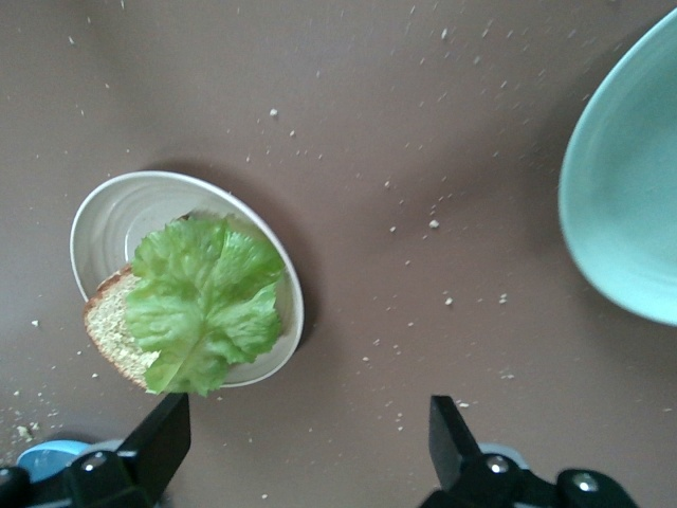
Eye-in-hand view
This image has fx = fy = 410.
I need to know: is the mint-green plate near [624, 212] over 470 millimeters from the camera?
No.
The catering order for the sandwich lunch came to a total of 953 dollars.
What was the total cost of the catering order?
The catering order cost 953 dollars.
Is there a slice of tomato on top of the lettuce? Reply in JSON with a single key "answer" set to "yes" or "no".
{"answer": "no"}
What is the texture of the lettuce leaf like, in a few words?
Crinkled, with ruffled edges
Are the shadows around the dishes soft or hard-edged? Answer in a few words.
Soft and diffuse
